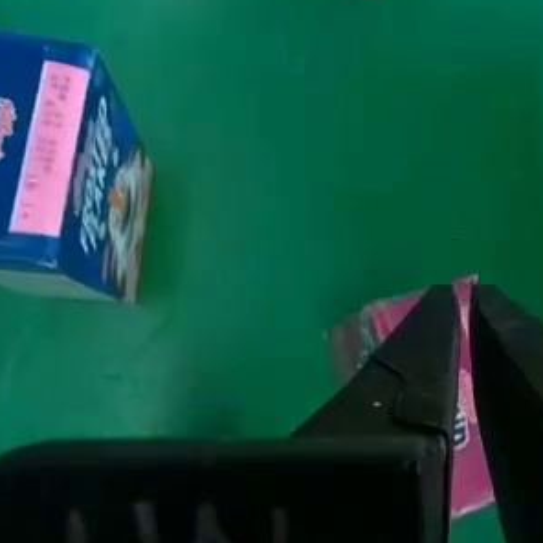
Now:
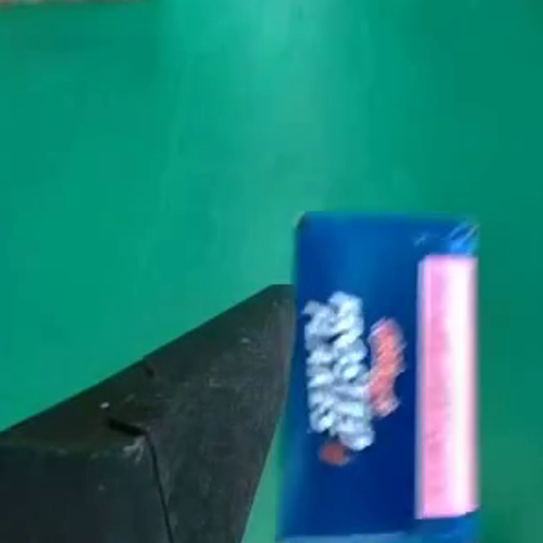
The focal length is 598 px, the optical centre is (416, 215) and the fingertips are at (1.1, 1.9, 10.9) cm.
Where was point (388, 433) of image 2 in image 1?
out of view
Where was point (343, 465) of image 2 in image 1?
out of view
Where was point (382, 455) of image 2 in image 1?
out of view
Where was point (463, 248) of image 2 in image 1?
[85, 64]
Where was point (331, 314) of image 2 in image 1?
out of view
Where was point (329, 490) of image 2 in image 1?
out of view
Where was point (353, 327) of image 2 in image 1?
out of view
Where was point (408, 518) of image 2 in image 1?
[1, 231]
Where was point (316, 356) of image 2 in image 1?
out of view
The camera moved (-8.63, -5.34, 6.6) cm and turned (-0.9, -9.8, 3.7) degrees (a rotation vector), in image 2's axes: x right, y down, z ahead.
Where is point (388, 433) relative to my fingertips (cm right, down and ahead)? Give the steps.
Match in image 1: out of view, so can't triangulate
Depth ≈ 12.4 cm
Right of the camera = (x - centre x) × depth / focal length = (388 - 416) × 12.4 / 598 = -0.6 cm
Down from the camera = (y - centre y) × depth / focal length = (433 - 215) × 12.4 / 598 = 4.5 cm
Offset = (right, down, depth) - fingertips = (-0.6, 4.5, 12.4) - (1.1, 1.9, 10.9) = (-1.7, 2.6, 1.5) cm
If I closed now, would that point be between the fingertips? no
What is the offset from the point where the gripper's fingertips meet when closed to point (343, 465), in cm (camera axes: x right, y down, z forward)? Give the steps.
Match in image 1: out of view, so can't triangulate
Depth ≈ 12.2 cm
Right of the camera = (x - centre x) × depth / focal length = (343 - 416) × 12.2 / 598 = -1.5 cm
Down from the camera = (y - centre y) × depth / focal length = (465 - 215) × 12.2 / 598 = 5.1 cm
Offset = (right, down, depth) - fingertips = (-1.5, 5.1, 12.2) - (1.1, 1.9, 10.9) = (-2.6, 3.2, 1.3) cm
If I closed now, would that point be between the fingertips? no
